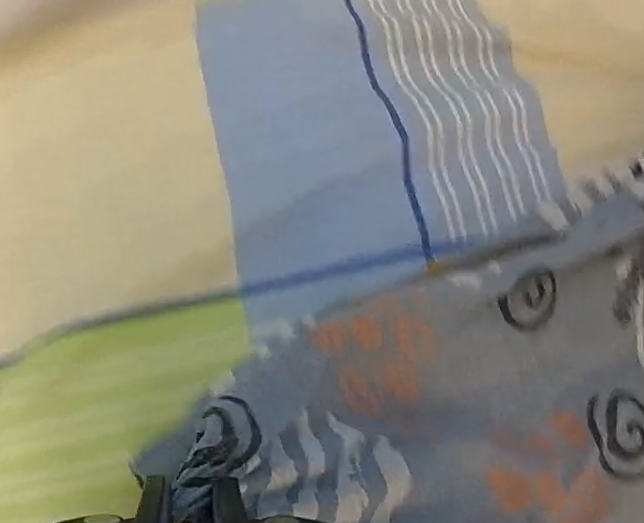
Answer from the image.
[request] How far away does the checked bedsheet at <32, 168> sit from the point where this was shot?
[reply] 25.3 cm
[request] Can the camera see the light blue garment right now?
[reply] yep
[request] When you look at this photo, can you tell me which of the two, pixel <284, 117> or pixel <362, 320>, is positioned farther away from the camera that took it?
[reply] pixel <284, 117>
